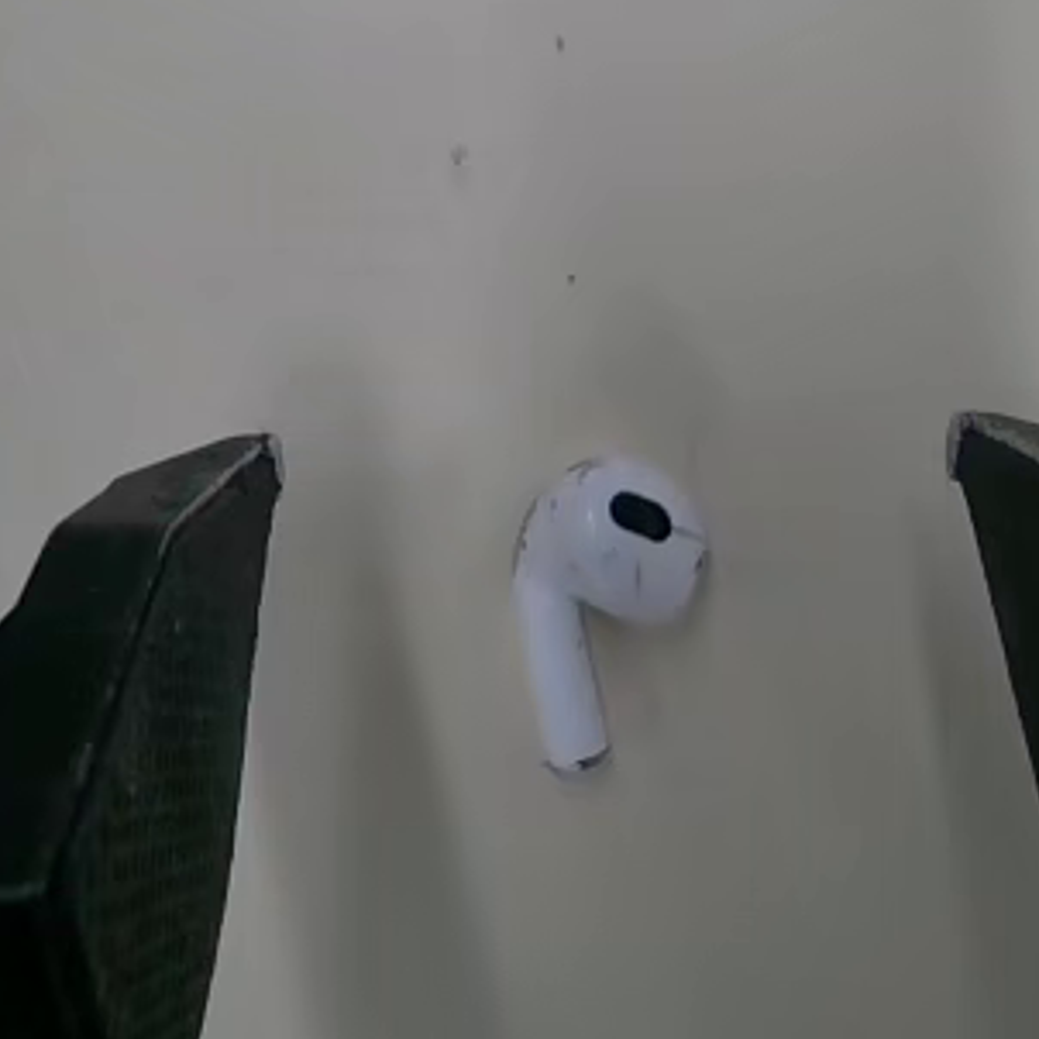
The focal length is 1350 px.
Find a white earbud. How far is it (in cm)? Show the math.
Position in the image: (614, 538)
Edge pixels: (534, 696), (656, 469)
Span in the image = √((656 − 534)² + (696 − 469)²) = 258 px
True span ≈ 2.5 cm
Distance = focal length × true span ÷ span in the image = 1350 × 2.5 ÷ 258 = 13.1 cm
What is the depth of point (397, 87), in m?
0.130
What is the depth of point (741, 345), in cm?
13.0
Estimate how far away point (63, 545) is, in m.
0.076
